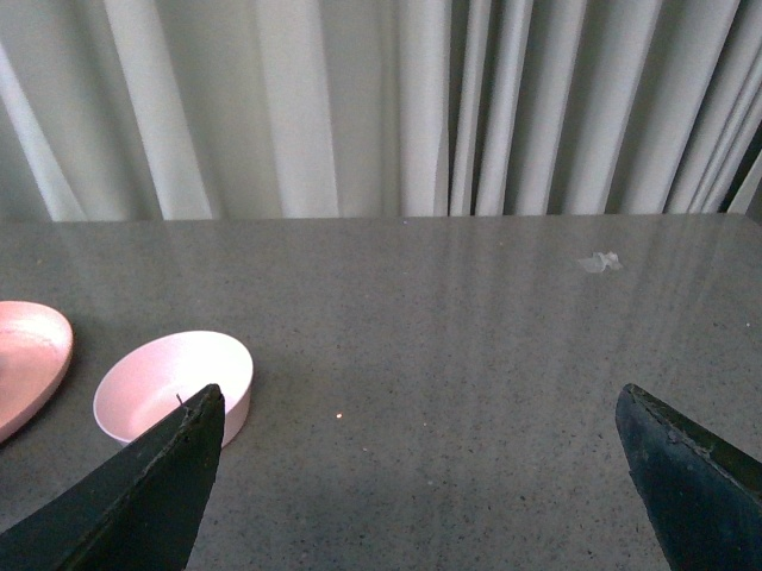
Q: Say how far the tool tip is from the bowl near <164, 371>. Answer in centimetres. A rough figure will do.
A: about 37 cm
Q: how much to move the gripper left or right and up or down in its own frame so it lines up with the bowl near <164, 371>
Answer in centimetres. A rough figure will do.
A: left by 20 cm / down by 20 cm
